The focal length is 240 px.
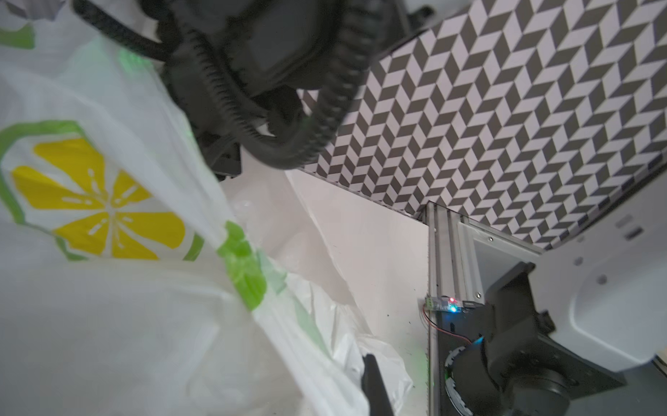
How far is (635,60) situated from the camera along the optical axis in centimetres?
30.0

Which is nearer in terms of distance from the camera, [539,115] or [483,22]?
[483,22]

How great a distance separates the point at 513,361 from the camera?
0.135 metres

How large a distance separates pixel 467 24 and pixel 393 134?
0.556 ft

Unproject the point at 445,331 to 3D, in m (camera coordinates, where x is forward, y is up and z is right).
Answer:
(0.276, -0.140, 0.137)

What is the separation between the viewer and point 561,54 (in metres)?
0.317

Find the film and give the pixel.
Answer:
(94, 292)

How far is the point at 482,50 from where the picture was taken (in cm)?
33.8

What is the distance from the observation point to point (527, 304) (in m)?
0.140

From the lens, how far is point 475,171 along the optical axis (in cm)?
43.6

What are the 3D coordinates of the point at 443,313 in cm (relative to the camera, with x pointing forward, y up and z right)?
(29.4, -12.8, 14.2)

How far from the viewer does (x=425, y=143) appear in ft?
1.417

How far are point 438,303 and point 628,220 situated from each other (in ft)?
0.725

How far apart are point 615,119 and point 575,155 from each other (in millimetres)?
61

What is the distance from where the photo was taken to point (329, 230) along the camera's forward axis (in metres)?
0.357

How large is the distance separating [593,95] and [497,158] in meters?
0.137

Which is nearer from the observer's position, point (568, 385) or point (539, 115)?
point (568, 385)

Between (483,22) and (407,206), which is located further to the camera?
(407,206)
